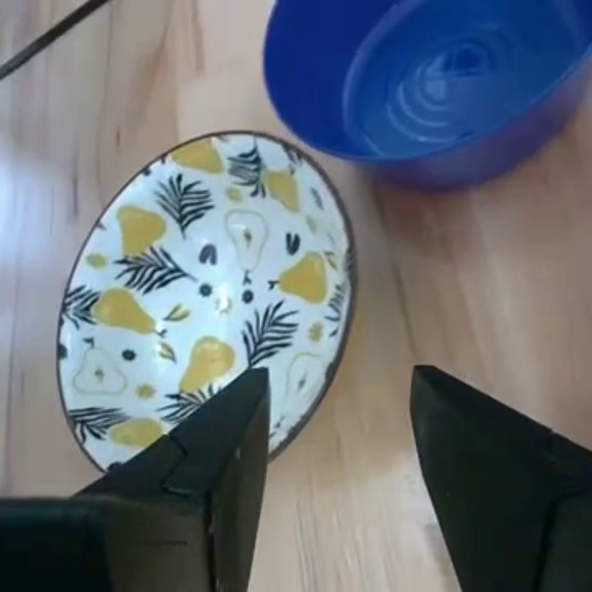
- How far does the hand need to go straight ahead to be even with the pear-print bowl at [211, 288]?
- 11.4 centimetres
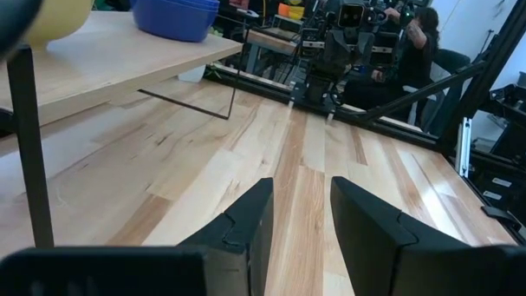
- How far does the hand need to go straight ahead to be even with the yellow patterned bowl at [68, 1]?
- 10.7 centimetres
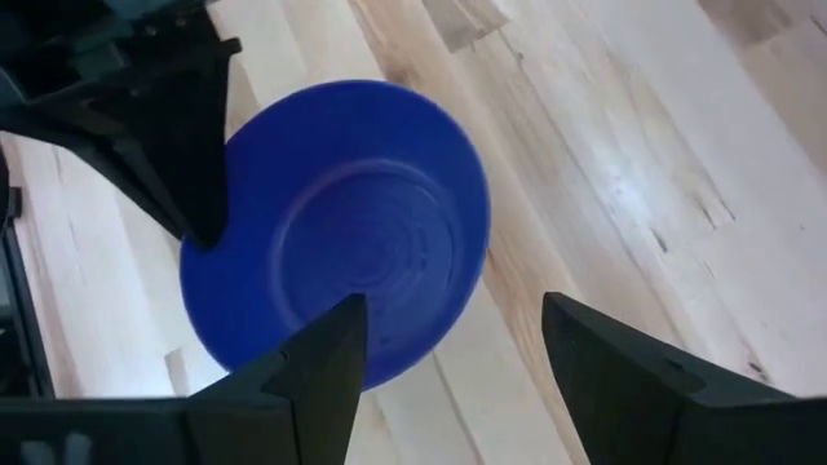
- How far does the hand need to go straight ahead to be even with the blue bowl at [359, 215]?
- 8.3 centimetres
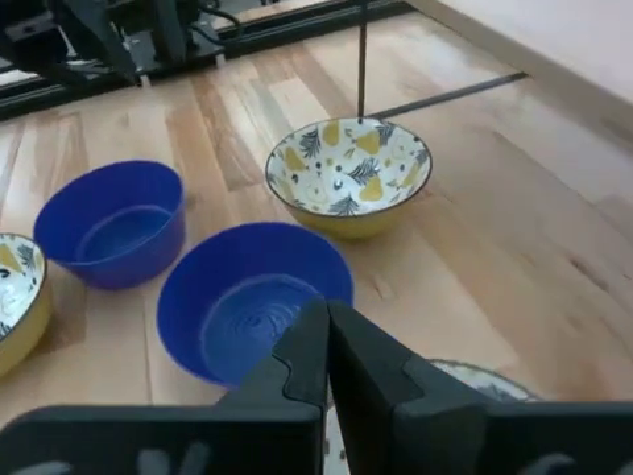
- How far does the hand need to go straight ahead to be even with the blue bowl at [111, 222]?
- 27.2 centimetres
